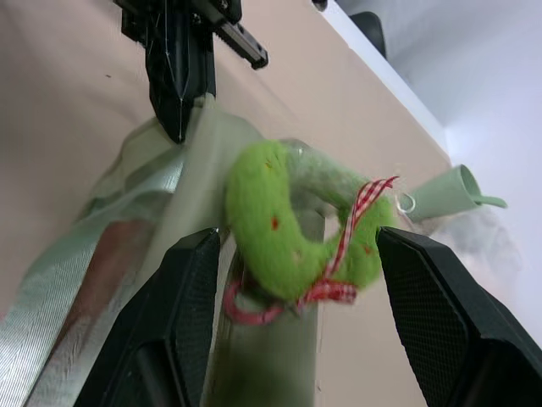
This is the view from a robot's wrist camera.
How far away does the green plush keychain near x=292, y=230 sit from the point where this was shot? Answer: 11.4 centimetres
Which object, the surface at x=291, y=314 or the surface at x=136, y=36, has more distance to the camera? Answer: the surface at x=136, y=36
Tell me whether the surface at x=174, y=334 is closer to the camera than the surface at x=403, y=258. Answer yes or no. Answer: yes
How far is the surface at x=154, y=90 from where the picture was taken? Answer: 15.4 centimetres
